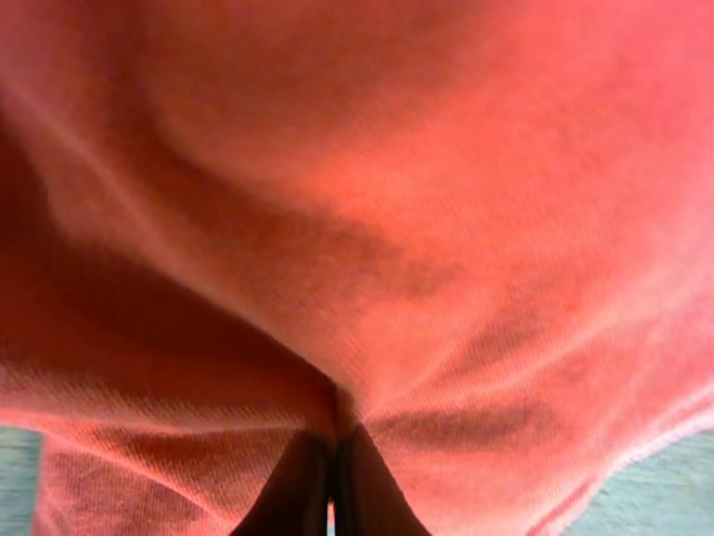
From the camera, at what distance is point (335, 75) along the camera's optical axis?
7.9 cm

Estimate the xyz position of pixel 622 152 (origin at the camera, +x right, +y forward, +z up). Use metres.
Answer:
(0.052, 0.097, 0.022)

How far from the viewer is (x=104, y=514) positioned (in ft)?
0.374

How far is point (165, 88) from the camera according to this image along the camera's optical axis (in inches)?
3.01

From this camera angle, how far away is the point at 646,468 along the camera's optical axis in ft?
0.479

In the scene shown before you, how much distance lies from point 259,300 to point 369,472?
0.132ft

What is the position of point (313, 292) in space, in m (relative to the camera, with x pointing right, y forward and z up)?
(-0.009, 0.095, -0.005)

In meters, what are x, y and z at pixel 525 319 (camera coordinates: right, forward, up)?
(0.036, 0.106, -0.011)

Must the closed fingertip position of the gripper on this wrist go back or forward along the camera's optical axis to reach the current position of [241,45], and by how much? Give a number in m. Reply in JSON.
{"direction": "back", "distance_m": 0.019}

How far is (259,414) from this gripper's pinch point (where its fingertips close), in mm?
17

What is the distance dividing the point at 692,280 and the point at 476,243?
0.055 metres

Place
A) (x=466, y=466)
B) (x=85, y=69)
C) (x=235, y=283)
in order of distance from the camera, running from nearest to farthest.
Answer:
(x=85, y=69)
(x=235, y=283)
(x=466, y=466)

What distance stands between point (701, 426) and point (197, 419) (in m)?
0.135

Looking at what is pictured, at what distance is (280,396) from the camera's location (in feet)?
0.338

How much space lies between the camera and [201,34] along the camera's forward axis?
0.242 ft

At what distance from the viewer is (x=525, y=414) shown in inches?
4.80

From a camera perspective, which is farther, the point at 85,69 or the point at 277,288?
the point at 277,288

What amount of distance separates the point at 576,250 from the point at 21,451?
5.16 inches

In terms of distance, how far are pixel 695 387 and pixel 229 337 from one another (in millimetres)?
119

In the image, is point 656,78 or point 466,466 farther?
point 466,466

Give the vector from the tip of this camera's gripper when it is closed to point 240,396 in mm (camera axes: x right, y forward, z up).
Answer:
(-19, 6, 7)

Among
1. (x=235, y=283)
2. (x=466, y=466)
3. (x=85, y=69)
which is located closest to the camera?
(x=85, y=69)

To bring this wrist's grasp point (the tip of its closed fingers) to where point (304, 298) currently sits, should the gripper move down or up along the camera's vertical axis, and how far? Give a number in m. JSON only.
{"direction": "up", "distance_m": 0.028}

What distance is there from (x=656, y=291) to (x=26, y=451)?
0.149 meters

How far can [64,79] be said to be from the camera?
0.072 m

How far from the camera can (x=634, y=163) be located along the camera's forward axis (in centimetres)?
9.8

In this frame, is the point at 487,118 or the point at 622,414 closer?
the point at 487,118
